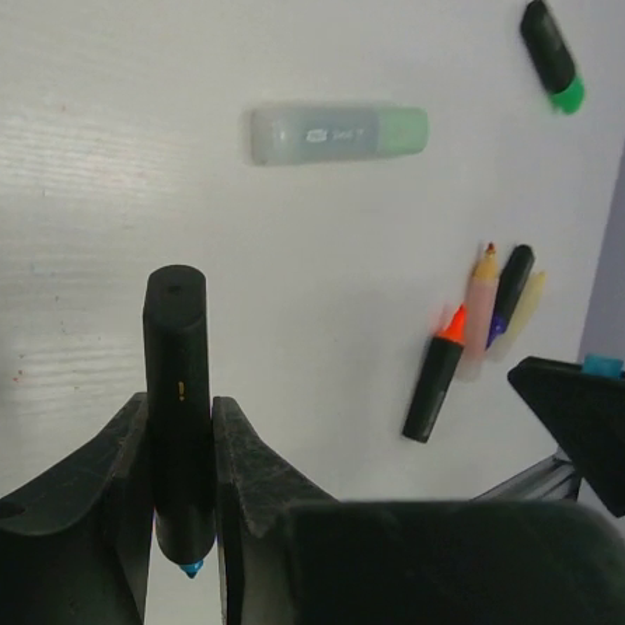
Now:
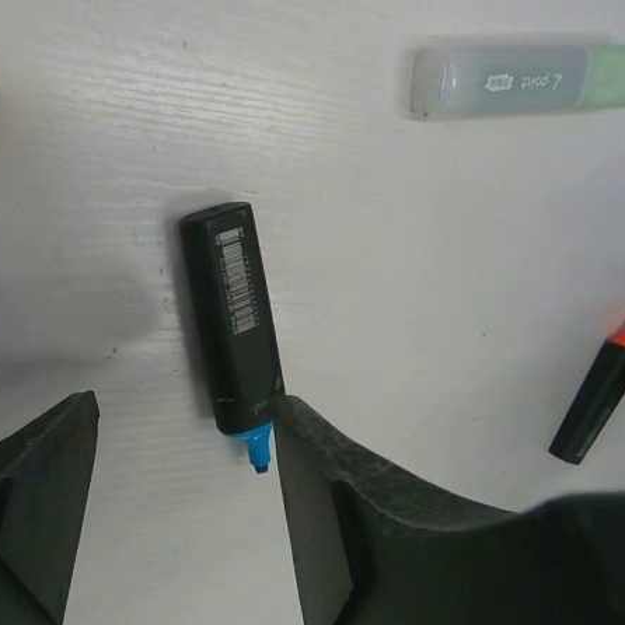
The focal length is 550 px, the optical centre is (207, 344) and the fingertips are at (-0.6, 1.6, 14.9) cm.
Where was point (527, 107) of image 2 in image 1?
[339, 154]
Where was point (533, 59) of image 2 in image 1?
[340, 118]
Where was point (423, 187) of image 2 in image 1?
[269, 218]
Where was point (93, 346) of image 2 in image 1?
[0, 369]
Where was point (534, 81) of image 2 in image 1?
[342, 135]
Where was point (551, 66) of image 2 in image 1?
[354, 123]
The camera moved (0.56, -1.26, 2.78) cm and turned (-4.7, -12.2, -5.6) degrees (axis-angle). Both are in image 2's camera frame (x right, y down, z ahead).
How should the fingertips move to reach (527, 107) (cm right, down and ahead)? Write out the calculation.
Same point in image 1: (339, 154)
Lens distortion: small, but the point shifts too little to triangulate reliably
Depth by eye ~ 19.8 cm
Right of the camera ~ 11.7 cm
Down from the camera ~ -8.6 cm
From the fingertips = (right, down, depth) - fingertips = (11.7, -8.6, 19.8) - (-0.6, 1.6, 14.9) = (12.3, -10.2, 4.9) cm
Between the fingers? no
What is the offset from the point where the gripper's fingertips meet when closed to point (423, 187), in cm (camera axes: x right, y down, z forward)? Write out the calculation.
Same point in image 1: (269, 218)
Lens distortion: small, but the point shifts too little to triangulate reliably
Depth by eye ~ 20.5 cm
Right of the camera = (x - centre x) * depth / focal length = (423 - 207) * 20.5 / 550 = 8.1 cm
Down from the camera = (y - centre y) * depth / focal length = (187 - 344) * 20.5 / 550 = -5.9 cm
From the fingertips = (right, down, depth) - fingertips = (8.1, -5.9, 20.5) - (-0.6, 1.6, 14.9) = (8.7, -7.5, 5.6) cm
Between the fingers? no
